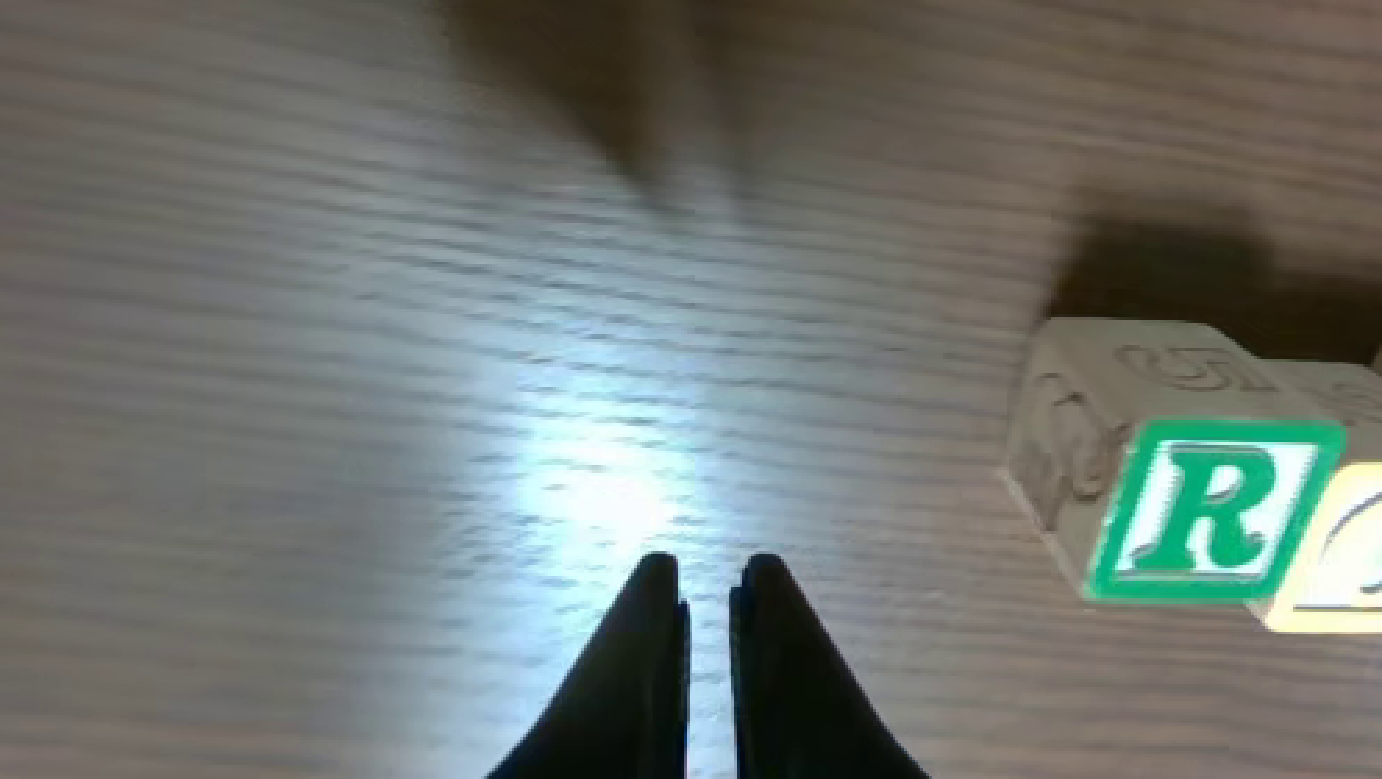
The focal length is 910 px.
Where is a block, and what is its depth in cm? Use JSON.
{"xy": [1174, 449], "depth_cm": 11.6}
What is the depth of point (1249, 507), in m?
0.12
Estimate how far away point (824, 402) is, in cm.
14.2
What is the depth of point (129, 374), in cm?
12.9
